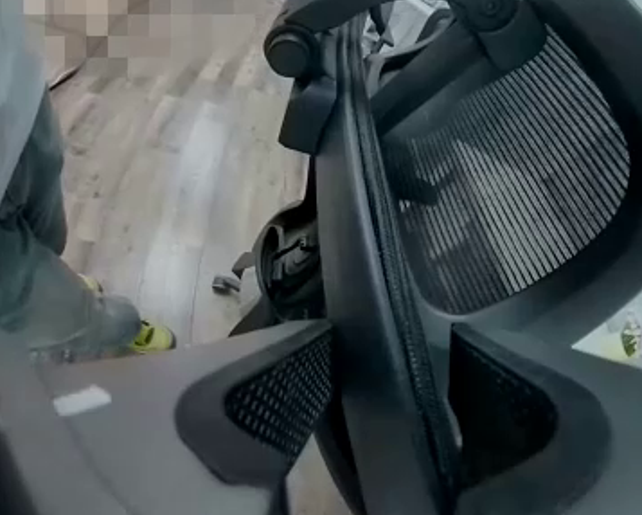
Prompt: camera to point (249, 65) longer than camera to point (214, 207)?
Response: Yes

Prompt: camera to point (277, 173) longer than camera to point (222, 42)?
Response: No

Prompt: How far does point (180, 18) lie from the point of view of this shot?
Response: 1.7 meters

